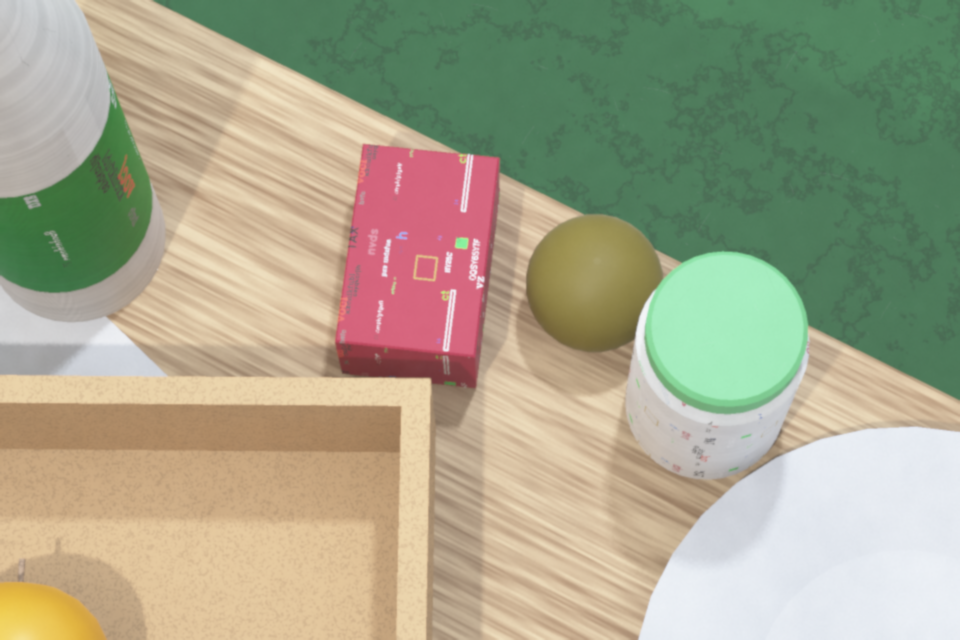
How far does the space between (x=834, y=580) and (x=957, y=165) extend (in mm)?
941

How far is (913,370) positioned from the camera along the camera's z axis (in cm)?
179.5

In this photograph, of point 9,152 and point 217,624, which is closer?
point 9,152

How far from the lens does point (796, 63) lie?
6.142 feet

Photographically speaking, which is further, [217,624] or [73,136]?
[217,624]

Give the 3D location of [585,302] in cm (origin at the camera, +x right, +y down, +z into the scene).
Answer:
(4.2, -0.7, 94.7)

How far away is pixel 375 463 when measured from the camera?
3.207 ft

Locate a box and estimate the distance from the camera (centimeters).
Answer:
[418,265], 95.7 centimeters

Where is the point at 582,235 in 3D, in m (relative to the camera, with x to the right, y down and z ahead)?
(0.041, -0.034, 0.953)

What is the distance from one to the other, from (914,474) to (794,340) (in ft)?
0.384

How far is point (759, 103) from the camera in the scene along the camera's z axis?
73.31 inches

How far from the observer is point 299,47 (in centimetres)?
188.0

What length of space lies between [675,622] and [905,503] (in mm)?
107

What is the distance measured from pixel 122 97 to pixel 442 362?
7.68 inches

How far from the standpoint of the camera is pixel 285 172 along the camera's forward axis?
40.15 inches

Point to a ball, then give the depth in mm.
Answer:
[592, 282], 945 mm

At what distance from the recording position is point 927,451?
0.964 m

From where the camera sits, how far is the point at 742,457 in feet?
3.100

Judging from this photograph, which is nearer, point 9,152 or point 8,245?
point 9,152
